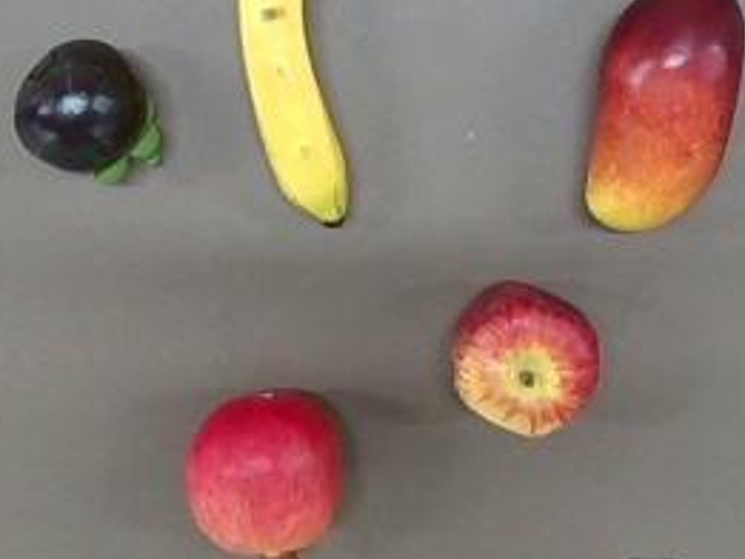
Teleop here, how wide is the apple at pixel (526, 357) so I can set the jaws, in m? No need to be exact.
0.07 metres
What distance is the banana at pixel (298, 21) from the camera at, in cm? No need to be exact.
51 centimetres
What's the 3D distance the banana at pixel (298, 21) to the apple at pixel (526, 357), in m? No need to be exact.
0.19 metres
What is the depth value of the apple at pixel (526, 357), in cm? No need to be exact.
51 centimetres
